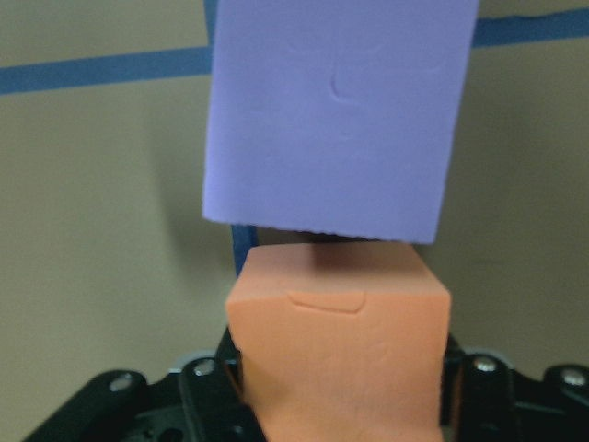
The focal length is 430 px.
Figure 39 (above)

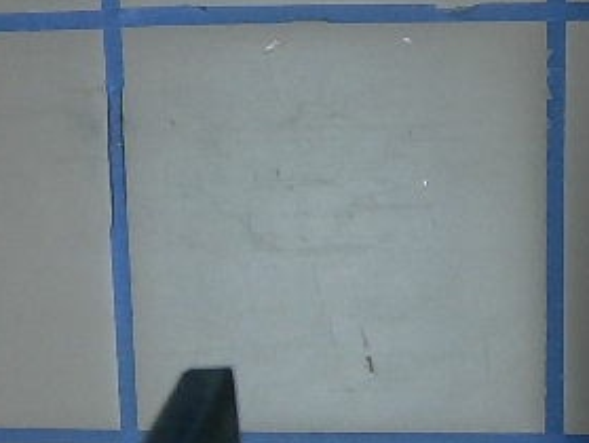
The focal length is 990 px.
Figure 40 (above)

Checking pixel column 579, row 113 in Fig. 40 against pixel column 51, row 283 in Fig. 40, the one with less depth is pixel column 579, row 113 in Fig. 40.
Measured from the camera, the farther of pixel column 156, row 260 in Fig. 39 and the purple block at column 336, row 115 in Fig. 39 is pixel column 156, row 260 in Fig. 39.
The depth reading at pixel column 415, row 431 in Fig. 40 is 554 mm.
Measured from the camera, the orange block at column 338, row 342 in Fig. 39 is 115 mm away.
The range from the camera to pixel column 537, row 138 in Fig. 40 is 509 mm.
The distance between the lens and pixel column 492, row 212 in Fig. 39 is 166 mm.
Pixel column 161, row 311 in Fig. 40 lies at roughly 572 mm from the camera.
